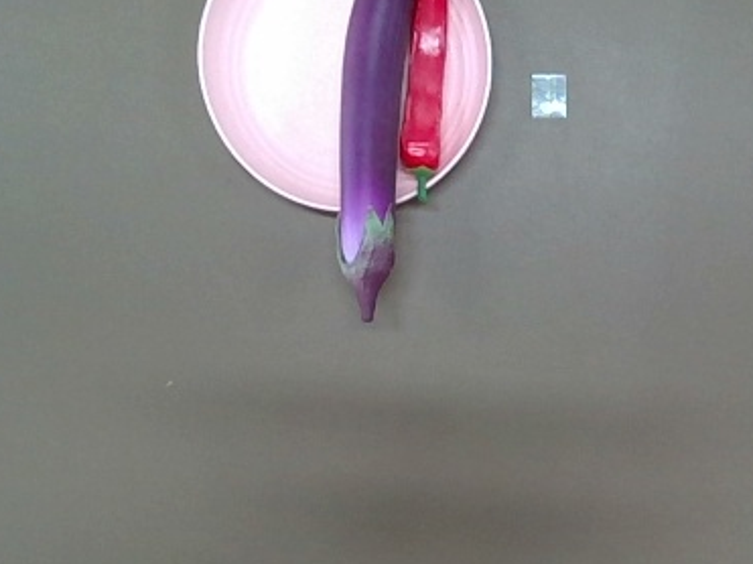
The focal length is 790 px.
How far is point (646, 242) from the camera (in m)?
0.570
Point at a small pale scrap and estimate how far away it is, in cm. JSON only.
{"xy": [546, 86], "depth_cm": 55.2}
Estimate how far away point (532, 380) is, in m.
0.585
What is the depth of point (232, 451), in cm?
59.1
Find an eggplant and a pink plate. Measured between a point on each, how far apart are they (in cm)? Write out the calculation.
Eggplant: at (380, 19), depth ≈ 49.5 cm
Pink plate: at (272, 33), depth ≈ 54.0 cm
Gap in the image plane ≈ 8.2 cm
Depth gap = 54.0 − 49.5 = 4.5 cm
Straight-line distance = √(gap in the image plane² + depth gap²) = √(8.2² + 4.5²) = 9.4 cm
